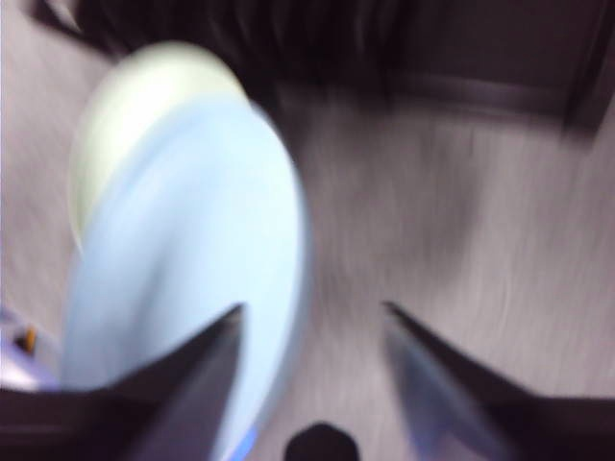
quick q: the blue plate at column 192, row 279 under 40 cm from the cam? Yes
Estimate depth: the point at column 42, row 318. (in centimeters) 44.6 cm
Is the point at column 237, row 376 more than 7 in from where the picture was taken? No
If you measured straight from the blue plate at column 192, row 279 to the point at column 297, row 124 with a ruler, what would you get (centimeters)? 15.0 cm
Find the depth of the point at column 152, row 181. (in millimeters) 257 mm
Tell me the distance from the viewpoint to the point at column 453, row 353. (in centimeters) 9.8 cm
